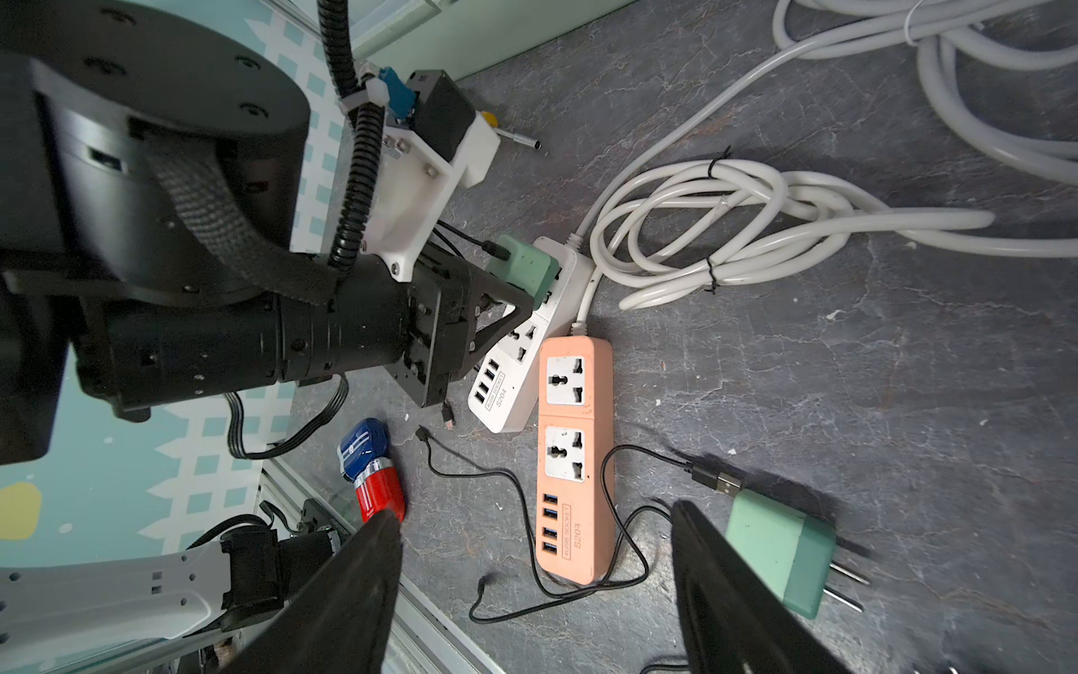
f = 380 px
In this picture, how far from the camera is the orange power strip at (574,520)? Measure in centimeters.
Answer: 26.5 centimeters, roughly.
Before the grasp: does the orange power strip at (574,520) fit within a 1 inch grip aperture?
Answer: No
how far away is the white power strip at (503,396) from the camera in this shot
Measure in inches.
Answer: About 12.7 inches from the camera.
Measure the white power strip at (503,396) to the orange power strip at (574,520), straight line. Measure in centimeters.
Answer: About 10.7 centimeters, straight-line.
